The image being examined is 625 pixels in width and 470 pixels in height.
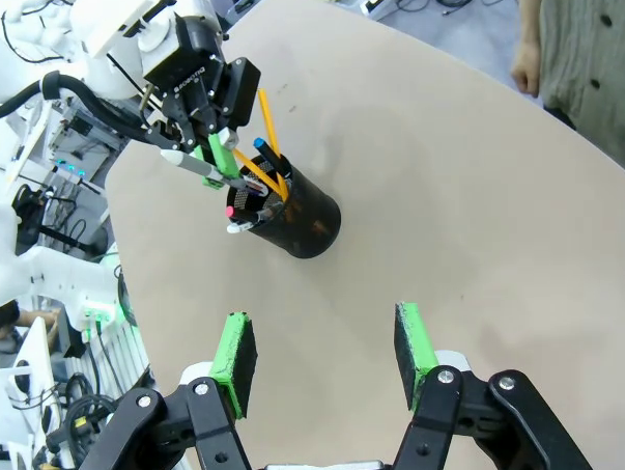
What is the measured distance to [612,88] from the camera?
1.026 ft

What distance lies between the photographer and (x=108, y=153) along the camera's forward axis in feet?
9.123

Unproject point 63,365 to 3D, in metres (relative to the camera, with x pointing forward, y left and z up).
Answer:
(0.965, 0.796, -0.411)

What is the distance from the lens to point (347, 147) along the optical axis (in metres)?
0.443

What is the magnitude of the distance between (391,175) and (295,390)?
251 mm

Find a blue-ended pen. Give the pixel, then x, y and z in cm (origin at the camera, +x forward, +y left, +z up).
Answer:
(260, 145), at (32.8, 4.6, 8.0)

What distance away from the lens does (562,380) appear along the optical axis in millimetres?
247

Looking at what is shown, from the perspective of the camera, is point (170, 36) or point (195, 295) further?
point (195, 295)

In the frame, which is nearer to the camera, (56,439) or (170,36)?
(170,36)

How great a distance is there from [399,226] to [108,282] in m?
0.721

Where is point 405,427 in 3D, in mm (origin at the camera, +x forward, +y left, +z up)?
(303, -84, -174)

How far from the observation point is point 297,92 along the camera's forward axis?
1.725ft

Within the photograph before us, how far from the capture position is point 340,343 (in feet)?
1.197

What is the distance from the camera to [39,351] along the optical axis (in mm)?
885

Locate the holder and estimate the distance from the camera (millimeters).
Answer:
(303,218), 366 millimeters

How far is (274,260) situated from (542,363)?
0.309 m

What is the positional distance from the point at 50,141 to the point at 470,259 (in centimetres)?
309.5

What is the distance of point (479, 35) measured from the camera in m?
1.389

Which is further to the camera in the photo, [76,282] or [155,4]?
[76,282]
